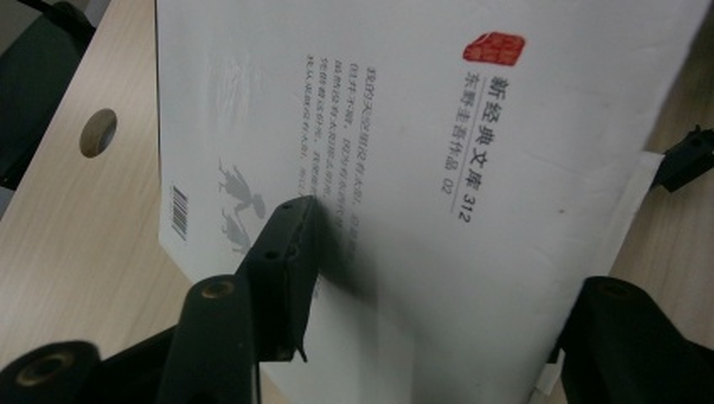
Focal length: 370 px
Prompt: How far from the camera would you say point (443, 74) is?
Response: Around 7.5 centimeters.

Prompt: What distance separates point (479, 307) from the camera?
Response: I'd say 7.4 centimeters.

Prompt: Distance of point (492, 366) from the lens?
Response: About 7.4 centimeters from the camera.

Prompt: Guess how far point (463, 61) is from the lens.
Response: Close to 7.2 centimeters.

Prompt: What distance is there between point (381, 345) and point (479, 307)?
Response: Around 3.1 centimeters.

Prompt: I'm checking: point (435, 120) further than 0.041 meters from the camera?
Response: yep

